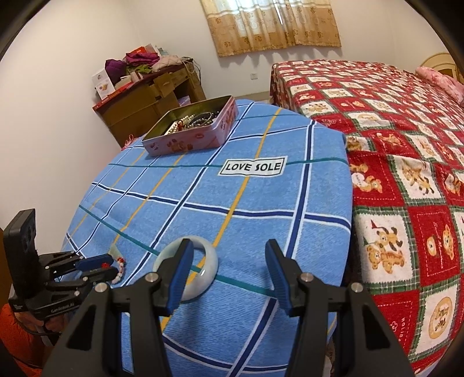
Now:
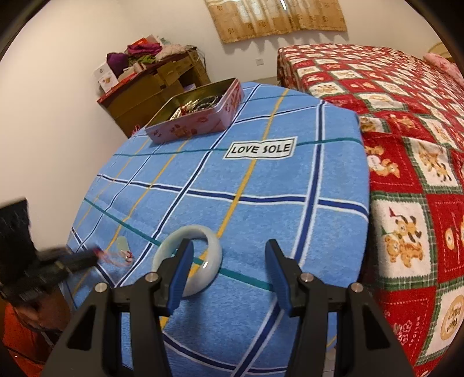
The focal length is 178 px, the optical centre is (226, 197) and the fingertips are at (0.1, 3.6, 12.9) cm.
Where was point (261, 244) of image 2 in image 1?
[254, 254]
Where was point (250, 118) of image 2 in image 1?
[243, 136]
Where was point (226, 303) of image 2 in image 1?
[223, 306]
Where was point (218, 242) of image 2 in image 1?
[214, 251]
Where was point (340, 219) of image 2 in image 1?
[324, 232]
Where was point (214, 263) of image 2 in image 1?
[211, 270]
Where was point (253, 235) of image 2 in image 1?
[247, 246]
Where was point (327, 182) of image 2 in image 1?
[314, 198]
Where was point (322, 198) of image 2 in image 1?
[308, 213]
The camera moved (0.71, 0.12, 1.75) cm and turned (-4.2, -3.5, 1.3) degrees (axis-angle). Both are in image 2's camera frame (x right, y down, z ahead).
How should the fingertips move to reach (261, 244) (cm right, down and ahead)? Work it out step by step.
Same point in image 1: (254, 254)
Lens distortion: small
With the camera's turn undone = (254, 254) rotated by (4.2, 3.5, -1.3) degrees = (266, 240)
Parallax in x = 266 - 261 = 5 px, too small to triangulate
Depth by eye ≈ 13.8 cm
Right of the camera ≈ 2.8 cm
Down from the camera ≈ 3.8 cm
Offset = (right, down, depth) - fingertips = (2.8, 3.8, 13.8) - (0.1, 3.6, 12.9) = (2.7, 0.2, 0.9) cm
Between the fingers? maybe
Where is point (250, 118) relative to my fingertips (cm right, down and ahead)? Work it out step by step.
Same point in image 1: (243, 136)
Lens distortion: small
With the camera's turn undone = (243, 136) rotated by (4.2, 3.5, -1.3) degrees = (253, 120)
Parallax in x = 253 - 250 = 3 px, too small to triangulate
Depth by eye ≈ 28.0 cm
Right of the camera ≈ 4.0 cm
Down from the camera ≈ -13.5 cm
Offset = (right, down, depth) - fingertips = (4.0, -13.5, 28.0) - (0.1, 3.6, 12.9) = (3.9, -17.1, 15.1) cm
Between the fingers? no
